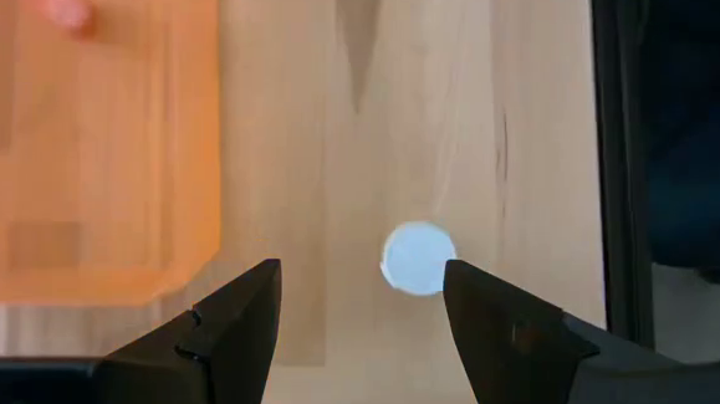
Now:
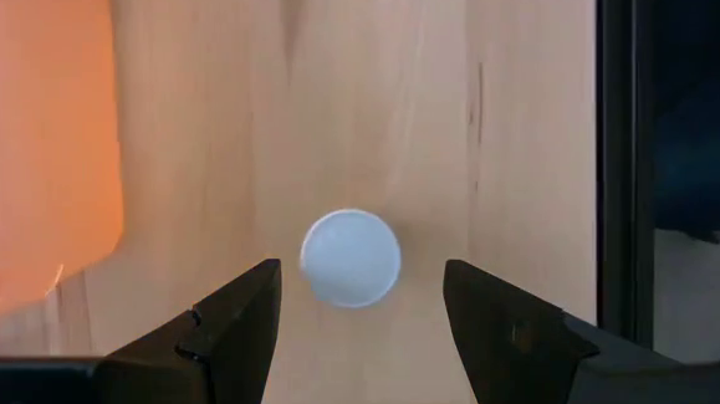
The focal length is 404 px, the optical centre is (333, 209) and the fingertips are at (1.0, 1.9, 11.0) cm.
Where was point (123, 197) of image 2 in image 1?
[221, 215]
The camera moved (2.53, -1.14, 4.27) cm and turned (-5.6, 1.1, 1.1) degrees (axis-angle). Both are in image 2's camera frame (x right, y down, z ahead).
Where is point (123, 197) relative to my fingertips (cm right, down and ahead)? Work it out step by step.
Match in image 1: (221, 215)
Lens distortion: small
With the camera's turn undone = (221, 215) rotated by (5.6, -1.1, -1.1) degrees = (212, 178)
Disparity in x = 212 - 123 = 89 px
Pixels from centre = 212 - 333 = -121 px
Depth = (focal length × move right - pixels from centre × move ahead) / disparity = (404 × 2.53 - (-121) × 4.27) / 89 = (1022.12 - (-516.67)) / 89 = 1538.79 / 89 = 17.3 cm
Right of the camera = (x - centre x) × depth / focal length = (123 - 333) × 17.3 / 404 = -9.0 cm
Down from the camera = (y - centre y) × depth / focal length = (197 - 209) × 17.3 / 404 = -0.5 cm
From the fingertips = (right, down, depth) - fingertips = (-9.0, -0.5, 17.3) - (1.0, 1.9, 11.0) = (-10.0, -2.4, 6.3) cm
Between the fingers? no
